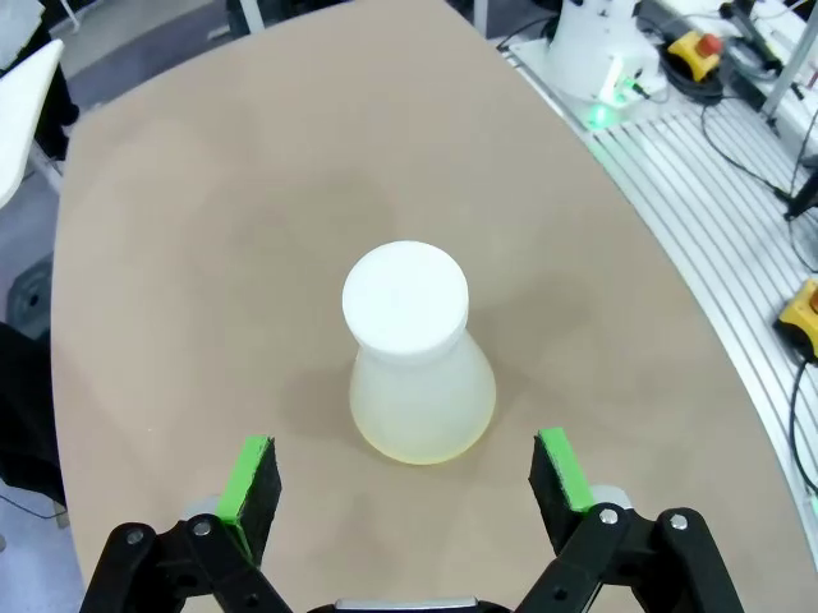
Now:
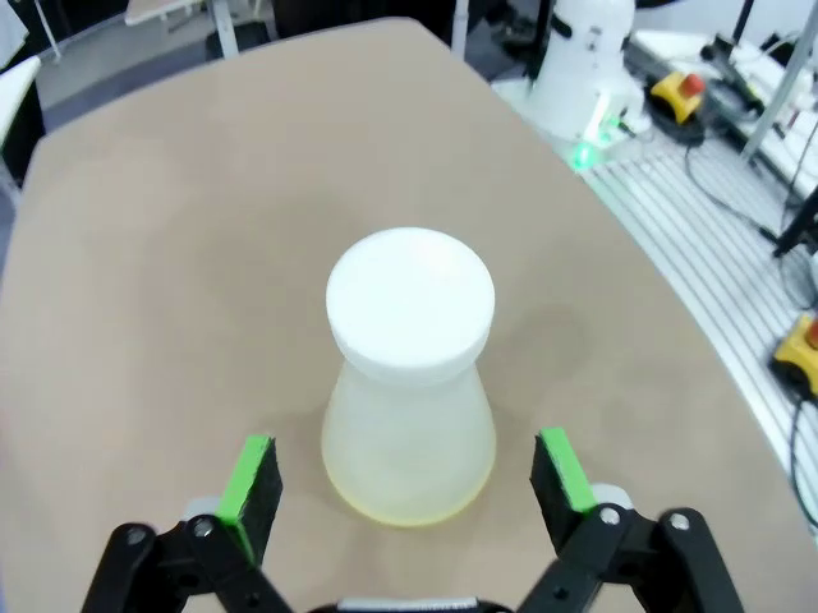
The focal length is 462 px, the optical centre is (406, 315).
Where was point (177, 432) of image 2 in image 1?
[227, 390]
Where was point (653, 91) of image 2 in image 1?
[670, 49]
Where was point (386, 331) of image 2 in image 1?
[387, 325]
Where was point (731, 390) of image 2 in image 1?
[719, 353]
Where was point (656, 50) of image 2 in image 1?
[674, 7]
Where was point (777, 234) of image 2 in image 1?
[791, 195]
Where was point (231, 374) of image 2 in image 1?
[273, 339]
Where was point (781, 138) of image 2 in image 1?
[800, 98]
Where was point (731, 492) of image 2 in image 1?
[712, 448]
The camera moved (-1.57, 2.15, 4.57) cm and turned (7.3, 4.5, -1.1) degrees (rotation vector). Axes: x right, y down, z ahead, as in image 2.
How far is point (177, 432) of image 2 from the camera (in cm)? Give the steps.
In image 1: (227, 390)
Lens distortion: too large to triangulate
Depth ≈ 28.0 cm
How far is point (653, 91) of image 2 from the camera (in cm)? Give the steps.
In image 1: (670, 49)
Lens distortion: too large to triangulate
Depth ≈ 67.3 cm
